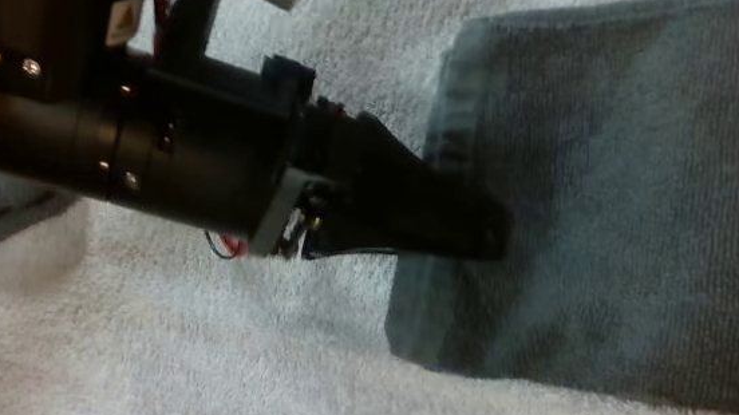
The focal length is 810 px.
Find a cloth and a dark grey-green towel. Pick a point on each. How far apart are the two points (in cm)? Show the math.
Cloth: pixel (157, 366), depth ≈ 43.7 cm
Dark grey-green towel: pixel (621, 125), depth ≈ 32.5 cm
Offset across the image ≈ 24.7 cm
Depth offset = 43.7 - 32.5 = 11.2 cm
Distance = √(offset across the image² + depth offset²) = √(24.7² + 11.2²) = 27.1 cm
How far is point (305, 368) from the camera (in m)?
0.390
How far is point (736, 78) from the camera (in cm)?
30.7
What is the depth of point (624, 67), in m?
0.329
